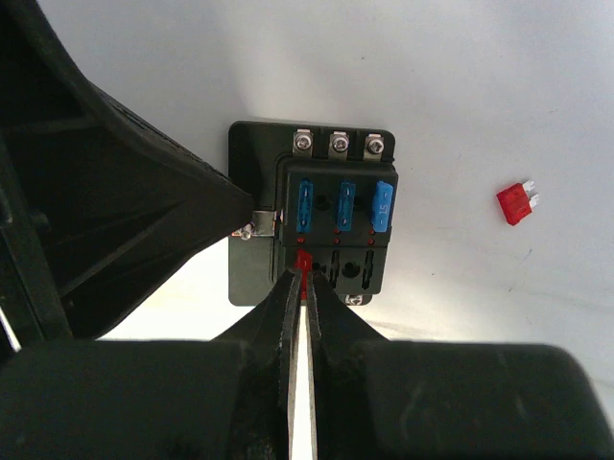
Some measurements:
In this image, how far are the gripper's fingertips from the red blade fuse located at (516, 203), in millimeters? A rough figure will do. Digits only.

116

